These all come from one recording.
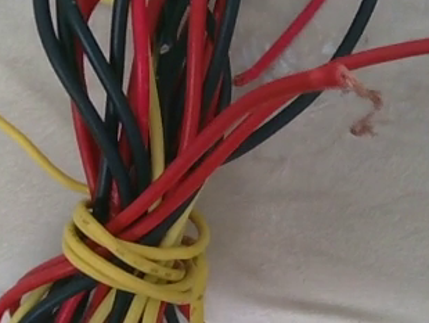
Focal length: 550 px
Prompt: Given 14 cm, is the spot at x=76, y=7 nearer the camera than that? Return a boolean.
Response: true

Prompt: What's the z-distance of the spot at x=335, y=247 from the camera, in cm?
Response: 15 cm

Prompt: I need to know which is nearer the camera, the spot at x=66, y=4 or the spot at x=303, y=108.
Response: the spot at x=66, y=4

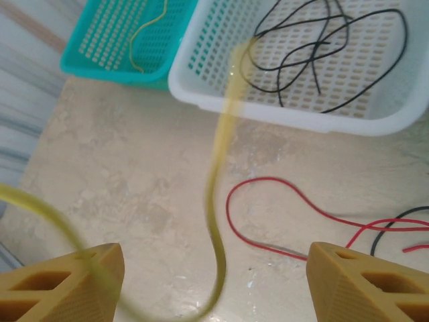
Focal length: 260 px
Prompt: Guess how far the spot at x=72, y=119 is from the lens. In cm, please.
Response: 58 cm

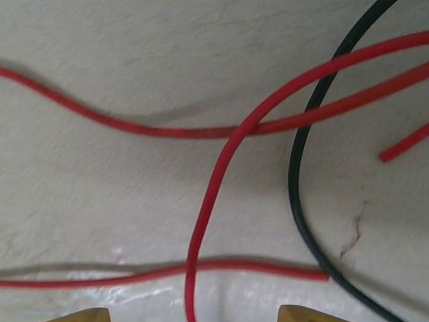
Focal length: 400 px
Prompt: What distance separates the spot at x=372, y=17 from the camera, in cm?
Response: 11 cm

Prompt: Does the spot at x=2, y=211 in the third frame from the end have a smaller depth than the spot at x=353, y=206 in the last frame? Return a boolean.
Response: false

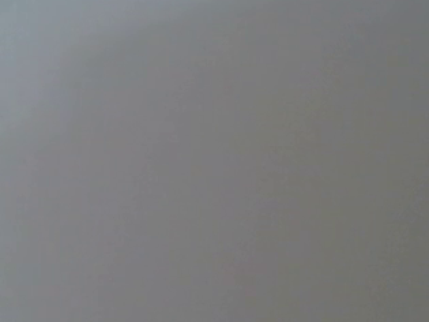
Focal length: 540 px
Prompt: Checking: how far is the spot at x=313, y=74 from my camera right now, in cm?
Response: 12 cm

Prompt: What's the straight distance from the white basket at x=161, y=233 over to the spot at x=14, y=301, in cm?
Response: 4 cm

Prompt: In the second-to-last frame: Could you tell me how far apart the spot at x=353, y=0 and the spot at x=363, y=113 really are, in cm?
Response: 3 cm

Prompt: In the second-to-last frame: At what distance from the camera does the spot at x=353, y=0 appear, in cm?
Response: 11 cm

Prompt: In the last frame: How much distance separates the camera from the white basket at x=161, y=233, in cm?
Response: 12 cm

